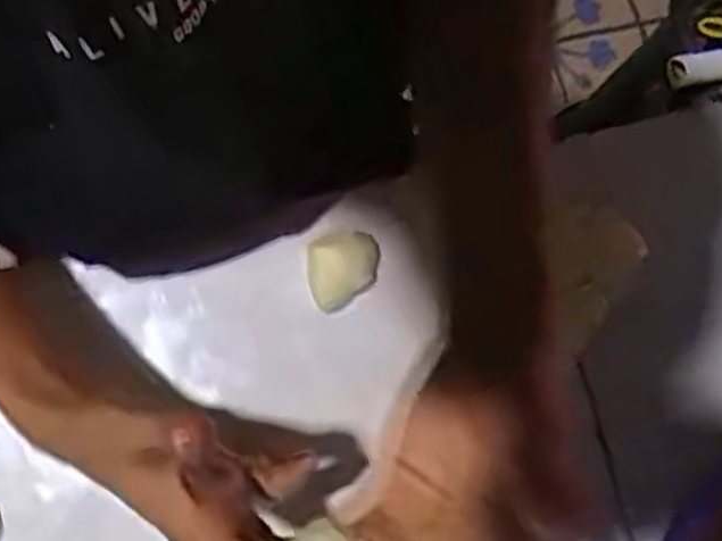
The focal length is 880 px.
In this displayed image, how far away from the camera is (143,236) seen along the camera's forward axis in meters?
0.54

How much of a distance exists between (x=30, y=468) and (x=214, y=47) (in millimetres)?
281

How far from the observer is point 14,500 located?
53.4cm

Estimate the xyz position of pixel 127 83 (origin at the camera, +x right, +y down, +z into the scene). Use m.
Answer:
(-0.140, -0.112, 0.527)

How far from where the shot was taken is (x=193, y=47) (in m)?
0.53

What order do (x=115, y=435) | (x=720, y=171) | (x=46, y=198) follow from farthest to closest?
(x=720, y=171), (x=46, y=198), (x=115, y=435)

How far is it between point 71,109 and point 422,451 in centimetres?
30.2

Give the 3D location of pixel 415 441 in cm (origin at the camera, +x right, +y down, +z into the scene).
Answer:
(2.3, 7.2, 37.3)

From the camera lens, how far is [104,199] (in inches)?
20.86

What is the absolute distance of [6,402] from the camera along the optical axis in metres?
0.41

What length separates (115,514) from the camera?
0.54 metres

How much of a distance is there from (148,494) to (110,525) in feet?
0.55

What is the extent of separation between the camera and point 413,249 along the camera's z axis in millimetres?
556

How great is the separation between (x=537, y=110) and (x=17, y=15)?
0.30 meters

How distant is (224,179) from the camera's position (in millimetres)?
542

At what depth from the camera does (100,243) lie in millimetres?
531

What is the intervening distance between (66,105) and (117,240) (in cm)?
8.5

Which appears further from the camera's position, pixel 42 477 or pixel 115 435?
pixel 42 477

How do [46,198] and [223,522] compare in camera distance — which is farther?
[46,198]

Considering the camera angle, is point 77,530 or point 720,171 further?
point 720,171

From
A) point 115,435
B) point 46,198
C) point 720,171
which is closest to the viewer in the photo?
point 115,435

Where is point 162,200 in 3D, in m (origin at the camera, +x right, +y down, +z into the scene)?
(-0.122, -0.043, 0.538)

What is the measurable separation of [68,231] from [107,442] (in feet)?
0.59
